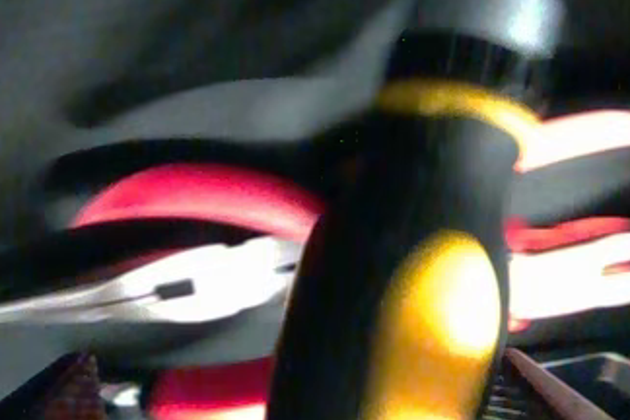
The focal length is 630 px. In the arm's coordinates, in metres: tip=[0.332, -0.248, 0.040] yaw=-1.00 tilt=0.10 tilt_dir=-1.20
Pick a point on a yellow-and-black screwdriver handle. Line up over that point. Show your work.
Yellow-and-black screwdriver handle: at (391, 343)
Where the gripper would land: (275, 253)
Gap right in the image ~ 0.012 m
Gap up in the image ~ 0.016 m (as if seen from straight overhead; perspective puts the point's pixel below the landing spot)
Image right, in the arm's axes = (cos(yaw), sin(yaw)) = (cos(-1.00), sin(-1.00)) = (0.540, -0.841)
Image up, in the arm's axes = (-sin(yaw), cos(yaw)) = (0.841, 0.540)
Move = gap right * image right + gap up * image up = 0.012 * (0.540, -0.841) + 0.016 * (0.841, 0.540) = (0.020, -0.001) m
Target = tip + move = (0.332, -0.248) + (0.020, -0.001) = (0.352, -0.249) m
Distance to move = sqrt(0.020**2 + (-0.001)**2) = 0.02002 m
Lined up already (within 0.02 m)? 0.02002 >= 0.02, so no
